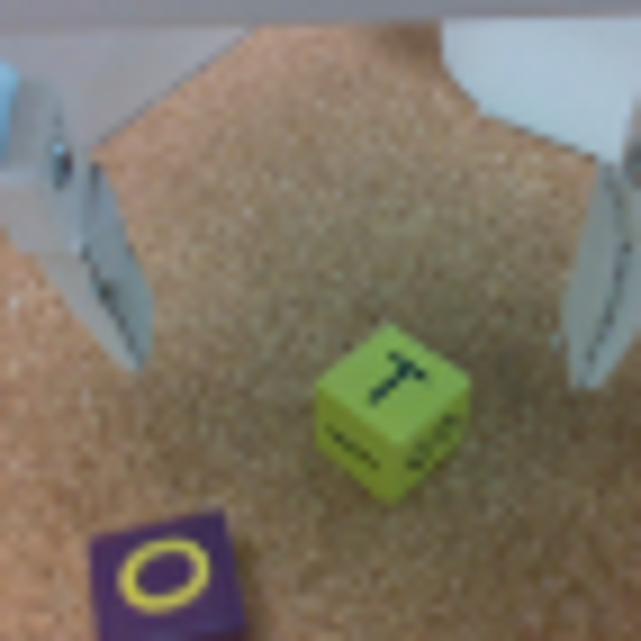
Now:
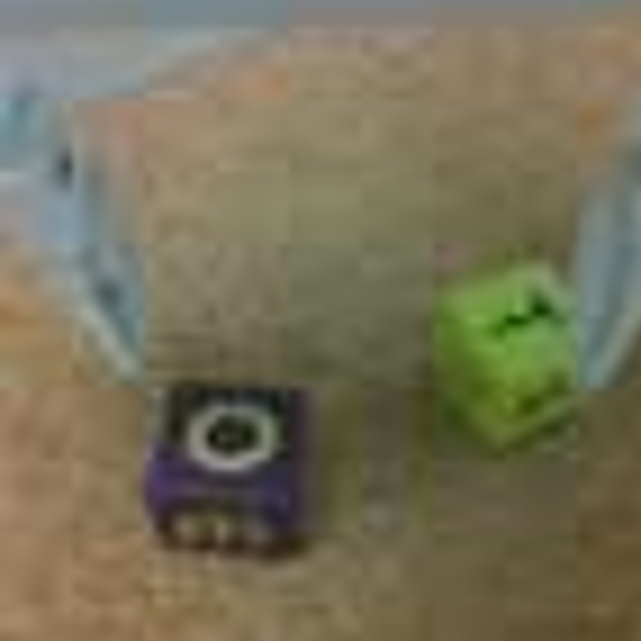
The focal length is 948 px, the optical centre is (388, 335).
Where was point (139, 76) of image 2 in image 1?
out of view
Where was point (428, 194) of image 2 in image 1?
[257, 290]
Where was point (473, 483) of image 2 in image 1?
[387, 544]
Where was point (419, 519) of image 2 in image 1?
[350, 593]
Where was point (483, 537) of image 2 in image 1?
[411, 590]
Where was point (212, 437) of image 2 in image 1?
[147, 582]
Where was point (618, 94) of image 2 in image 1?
[393, 158]
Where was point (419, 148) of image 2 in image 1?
[235, 250]
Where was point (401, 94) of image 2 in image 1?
[201, 203]
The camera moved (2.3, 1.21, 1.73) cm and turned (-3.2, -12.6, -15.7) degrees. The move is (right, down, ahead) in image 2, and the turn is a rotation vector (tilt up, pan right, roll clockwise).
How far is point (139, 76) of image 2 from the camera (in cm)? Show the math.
Match in image 1: out of view, so can't triangulate
Depth by eye ≈ 35.7 cm
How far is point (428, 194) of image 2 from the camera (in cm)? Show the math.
Match in image 1: (257, 290)
Lens distortion: small
Without the rotation = (257, 290) rotated by (3.2, 12.6, 15.7) degrees = (488, 232)
Disparity in x = 488 - 428 = 60 px
Pixels from centre = 488 - 388 = 100 px
Depth = (focal length · move right - pixels from centre · move ahead) / disparity = (948 · 2.3 - 100 · 1.73) / 60 = (2180.4 - 173) / 60 = 2007.4 / 60 = 33.5 cm
